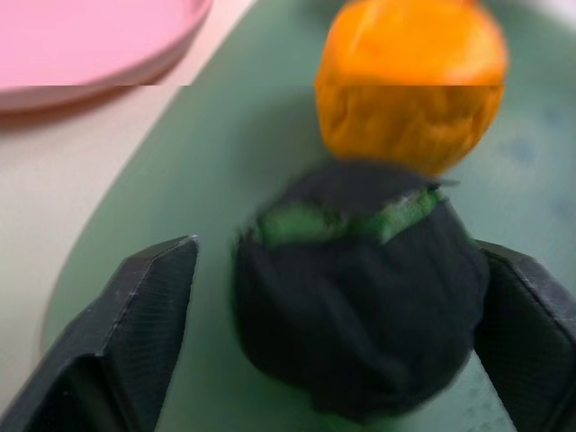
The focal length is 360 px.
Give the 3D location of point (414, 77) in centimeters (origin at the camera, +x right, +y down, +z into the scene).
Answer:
(3.8, -4.2, 10.5)

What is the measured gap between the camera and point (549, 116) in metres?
0.164

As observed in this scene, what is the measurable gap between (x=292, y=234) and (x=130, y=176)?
0.098m

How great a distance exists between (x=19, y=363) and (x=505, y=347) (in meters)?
0.133

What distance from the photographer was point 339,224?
7.1cm

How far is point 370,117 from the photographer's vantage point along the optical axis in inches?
4.49

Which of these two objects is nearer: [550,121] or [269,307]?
[269,307]

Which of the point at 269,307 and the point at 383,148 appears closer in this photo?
the point at 269,307

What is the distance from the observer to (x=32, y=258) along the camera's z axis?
0.409 ft

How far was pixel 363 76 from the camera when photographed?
0.353 feet

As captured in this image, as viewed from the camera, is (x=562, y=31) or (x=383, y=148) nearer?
(x=383, y=148)

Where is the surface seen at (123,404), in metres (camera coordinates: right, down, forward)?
(-0.028, 0.032, 0.061)

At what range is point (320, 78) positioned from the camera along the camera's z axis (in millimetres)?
120

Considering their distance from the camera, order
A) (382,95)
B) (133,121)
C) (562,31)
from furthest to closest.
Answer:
(562,31), (133,121), (382,95)

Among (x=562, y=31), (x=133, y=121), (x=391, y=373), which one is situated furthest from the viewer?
(x=562, y=31)

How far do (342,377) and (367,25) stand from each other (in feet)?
0.338

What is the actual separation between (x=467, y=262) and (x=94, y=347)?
7.2 centimetres

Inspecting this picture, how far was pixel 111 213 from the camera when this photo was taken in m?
0.134

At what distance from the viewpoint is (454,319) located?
2.72 inches

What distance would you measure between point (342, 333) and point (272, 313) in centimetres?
1.4

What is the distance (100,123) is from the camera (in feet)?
0.534

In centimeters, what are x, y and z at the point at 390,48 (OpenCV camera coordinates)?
(3.1, -5.2, 10.8)
